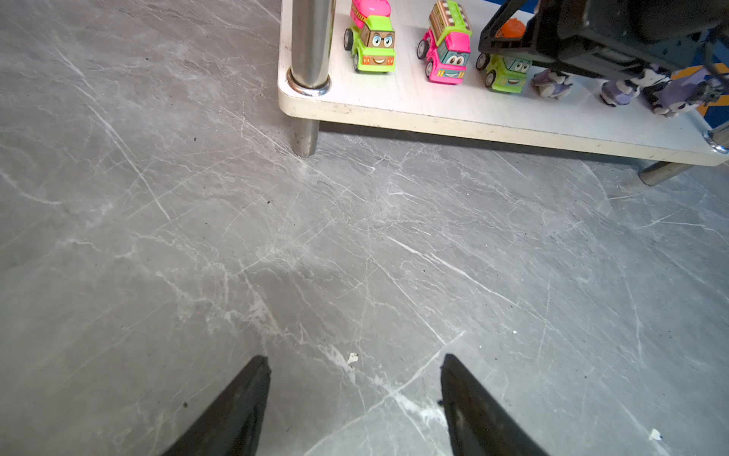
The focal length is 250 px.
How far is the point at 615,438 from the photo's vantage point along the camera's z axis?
191mm

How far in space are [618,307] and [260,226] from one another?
1.104 feet

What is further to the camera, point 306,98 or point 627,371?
point 627,371

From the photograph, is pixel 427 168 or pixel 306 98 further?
pixel 427 168

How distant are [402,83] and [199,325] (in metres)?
0.216

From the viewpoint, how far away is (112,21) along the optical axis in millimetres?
245

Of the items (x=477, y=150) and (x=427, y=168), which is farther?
(x=477, y=150)

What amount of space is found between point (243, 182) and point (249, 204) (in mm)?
19

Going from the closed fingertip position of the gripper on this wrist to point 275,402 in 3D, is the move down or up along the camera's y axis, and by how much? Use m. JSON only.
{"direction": "down", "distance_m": 0.049}

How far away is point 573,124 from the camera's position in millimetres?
237

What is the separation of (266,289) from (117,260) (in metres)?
0.094

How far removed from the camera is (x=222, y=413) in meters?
0.064

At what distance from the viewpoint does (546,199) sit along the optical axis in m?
0.284

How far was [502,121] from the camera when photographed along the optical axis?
21.3 cm

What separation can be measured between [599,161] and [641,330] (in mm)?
207

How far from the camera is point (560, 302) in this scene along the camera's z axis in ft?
0.758

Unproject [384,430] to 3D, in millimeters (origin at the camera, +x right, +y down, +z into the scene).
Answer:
(18, 121, 159)

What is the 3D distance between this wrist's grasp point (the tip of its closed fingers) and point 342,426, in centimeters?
8.9

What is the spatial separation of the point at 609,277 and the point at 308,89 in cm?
33.0

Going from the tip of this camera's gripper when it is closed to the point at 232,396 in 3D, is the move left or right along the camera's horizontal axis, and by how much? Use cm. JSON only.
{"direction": "left", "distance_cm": 3.4}

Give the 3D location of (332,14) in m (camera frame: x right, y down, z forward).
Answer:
(-0.013, -0.110, 0.143)

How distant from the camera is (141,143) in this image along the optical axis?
20.1cm

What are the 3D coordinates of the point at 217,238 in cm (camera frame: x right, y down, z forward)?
(-10.0, 1.0, 18.4)

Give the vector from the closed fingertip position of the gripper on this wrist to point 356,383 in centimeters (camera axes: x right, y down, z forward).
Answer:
(0.0, 4.7, 7.1)

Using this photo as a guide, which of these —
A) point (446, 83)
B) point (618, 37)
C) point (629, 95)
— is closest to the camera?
point (618, 37)

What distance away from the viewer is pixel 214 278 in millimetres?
173

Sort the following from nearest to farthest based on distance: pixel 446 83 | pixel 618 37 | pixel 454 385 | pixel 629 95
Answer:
pixel 454 385 → pixel 618 37 → pixel 446 83 → pixel 629 95
